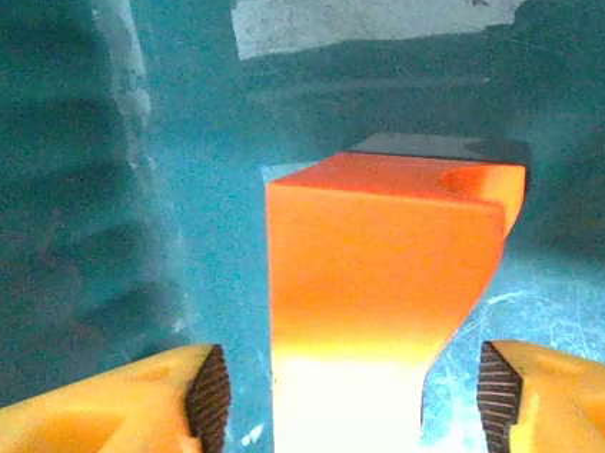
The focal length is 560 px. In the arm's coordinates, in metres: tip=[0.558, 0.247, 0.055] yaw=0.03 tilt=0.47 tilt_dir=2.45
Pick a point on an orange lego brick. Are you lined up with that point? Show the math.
Orange lego brick: pixel (379, 257)
Going straight down, the gripper lands at: (354, 367)
Offset right in the picture ≈ 0.006 m
Offset up in the picture ≈ 0.022 m
Picture right, in the arm's axes = (cos(yaw), sin(yaw)) = (cos(0.03), sin(0.03)) = (1.000, 0.030)
Picture up, in the arm's axes = (-sin(yaw), cos(yaw)) = (-0.030, 1.000)
Move = offset right × picture right + offset up × picture up = 0.006 × (1.000, 0.030) + 0.022 × (-0.030, 1.000) = (0.005, 0.022) m
New position = tip + move = (0.558, 0.247) + (0.005, 0.022) = (0.563, 0.269) m
Length of the move = √(0.005² + 0.022²) = 0.023 m
Lined up (within 0.02 m)? 0.023 ≥ 0.02, so no
